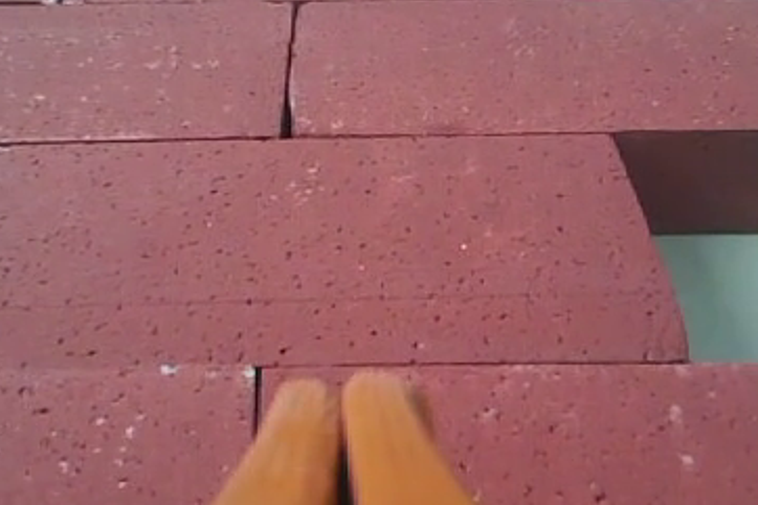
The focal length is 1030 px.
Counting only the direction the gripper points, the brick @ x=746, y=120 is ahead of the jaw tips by 27.7 centimeters.
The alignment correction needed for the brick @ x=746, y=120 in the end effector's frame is 15.5 centimeters right and 4.4 centimeters down.
